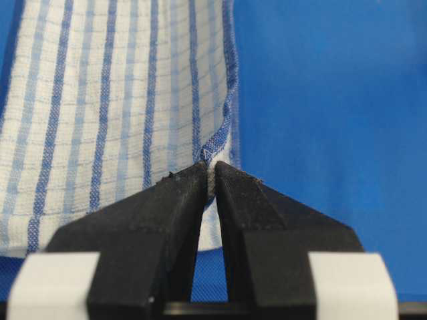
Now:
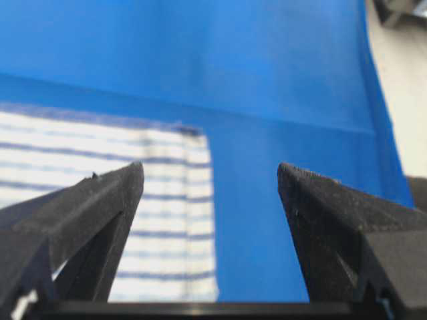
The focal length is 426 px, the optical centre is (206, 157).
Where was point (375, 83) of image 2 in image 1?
out of view
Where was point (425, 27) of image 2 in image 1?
out of view
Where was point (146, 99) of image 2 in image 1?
out of view
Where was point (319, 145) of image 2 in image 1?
out of view
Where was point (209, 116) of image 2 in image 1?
out of view
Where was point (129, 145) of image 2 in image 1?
out of view
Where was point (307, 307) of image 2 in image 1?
on the gripper
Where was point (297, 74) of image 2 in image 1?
out of view
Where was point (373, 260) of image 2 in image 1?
on the gripper
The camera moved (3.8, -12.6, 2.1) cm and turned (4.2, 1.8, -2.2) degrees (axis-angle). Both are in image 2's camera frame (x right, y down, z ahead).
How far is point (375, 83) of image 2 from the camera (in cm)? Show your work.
Match in image 1: out of view, so can't triangulate
Estimated depth ≈ 39.7 cm
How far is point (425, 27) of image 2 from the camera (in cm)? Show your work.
Match in image 1: out of view, so can't triangulate
Estimated depth ≈ 178.5 cm
